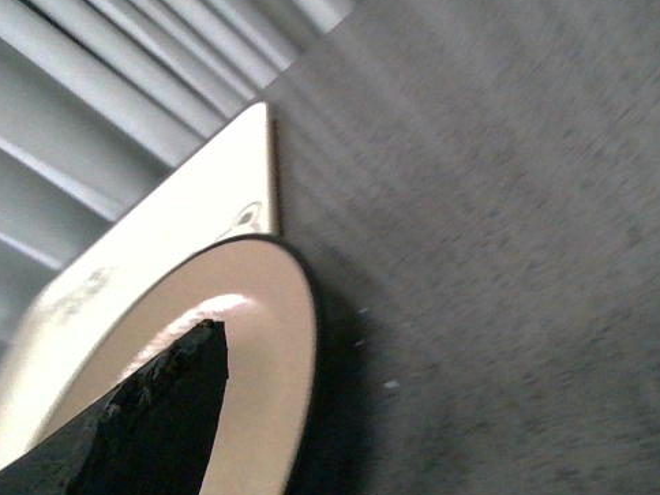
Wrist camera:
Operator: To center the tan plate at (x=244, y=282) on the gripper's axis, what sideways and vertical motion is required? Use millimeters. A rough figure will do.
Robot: The in-plane displacement from the gripper axis to the tan plate at (x=244, y=282) amounts to 82 mm left and 100 mm down.
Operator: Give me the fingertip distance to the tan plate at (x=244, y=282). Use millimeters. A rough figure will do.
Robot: The tan plate at (x=244, y=282) lies roughly 196 mm from the fingertips.
